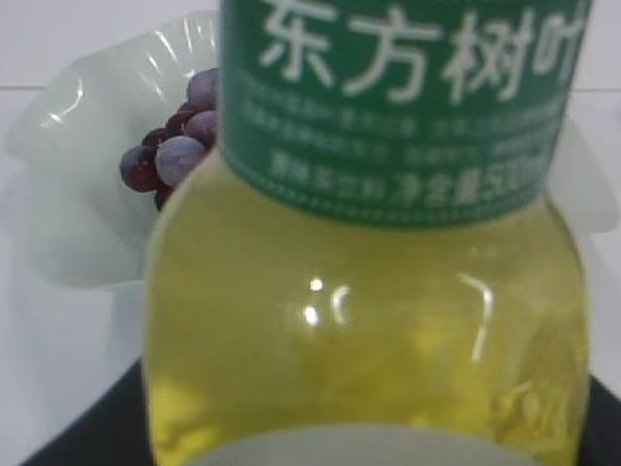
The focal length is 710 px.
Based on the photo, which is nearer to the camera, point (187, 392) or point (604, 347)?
point (187, 392)

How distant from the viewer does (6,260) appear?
287 mm

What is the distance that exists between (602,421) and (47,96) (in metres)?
0.250

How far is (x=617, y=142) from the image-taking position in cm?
38.3

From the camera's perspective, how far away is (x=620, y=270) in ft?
1.001

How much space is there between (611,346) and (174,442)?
0.221 meters

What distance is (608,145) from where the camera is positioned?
14.98 inches

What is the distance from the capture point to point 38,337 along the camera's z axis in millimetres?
260

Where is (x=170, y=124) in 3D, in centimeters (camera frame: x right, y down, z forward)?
(-5.5, -4.3, 28.2)

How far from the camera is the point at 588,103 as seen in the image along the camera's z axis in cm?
41.2

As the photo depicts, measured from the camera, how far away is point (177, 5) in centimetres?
47.3

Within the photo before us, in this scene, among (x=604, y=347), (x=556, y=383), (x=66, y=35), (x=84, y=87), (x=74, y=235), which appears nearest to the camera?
(x=556, y=383)

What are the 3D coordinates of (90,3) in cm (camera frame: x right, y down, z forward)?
(-14.3, -14.9, 46.5)

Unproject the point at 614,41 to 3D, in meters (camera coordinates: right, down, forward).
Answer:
(0.212, -0.133, 0.483)

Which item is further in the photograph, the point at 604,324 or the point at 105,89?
the point at 105,89

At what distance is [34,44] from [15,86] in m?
0.048

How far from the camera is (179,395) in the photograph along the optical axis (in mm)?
98

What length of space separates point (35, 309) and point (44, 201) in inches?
1.92

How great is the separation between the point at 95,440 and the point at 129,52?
0.861 feet

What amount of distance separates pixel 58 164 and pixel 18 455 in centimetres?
10.1

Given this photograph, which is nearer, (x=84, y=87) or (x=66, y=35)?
(x=84, y=87)

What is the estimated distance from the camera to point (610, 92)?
0.426 meters

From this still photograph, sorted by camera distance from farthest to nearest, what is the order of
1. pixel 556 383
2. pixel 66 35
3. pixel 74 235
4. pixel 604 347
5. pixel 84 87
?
pixel 66 35 → pixel 84 87 → pixel 604 347 → pixel 74 235 → pixel 556 383
